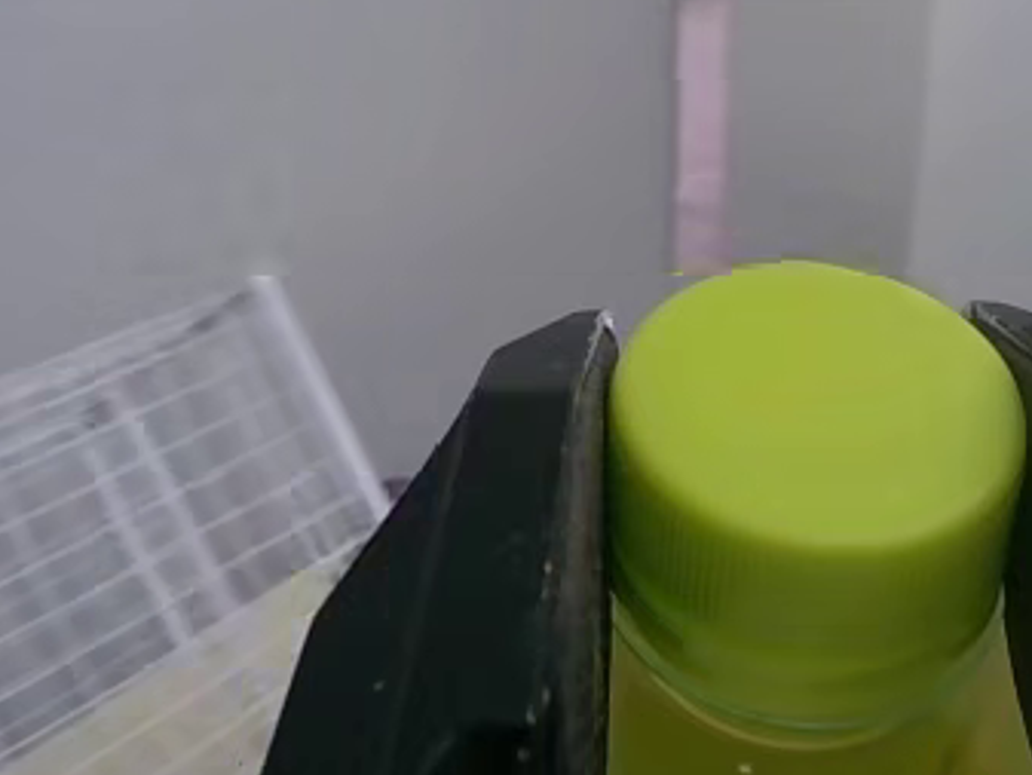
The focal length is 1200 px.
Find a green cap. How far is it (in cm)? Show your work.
Position in the image: (816, 424)
Edges: (808, 724), (822, 265)
Apparent size = sqrt((822 - 808)^2 + (724 - 265)^2) = 459 px
Actual size: about 3.3 cm
Depth = focal length * actual size / apparent size = 1200 * 3.3 / 459 = 8.6 cm
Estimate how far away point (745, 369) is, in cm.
8.5
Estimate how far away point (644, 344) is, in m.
0.09
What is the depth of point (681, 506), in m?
0.08
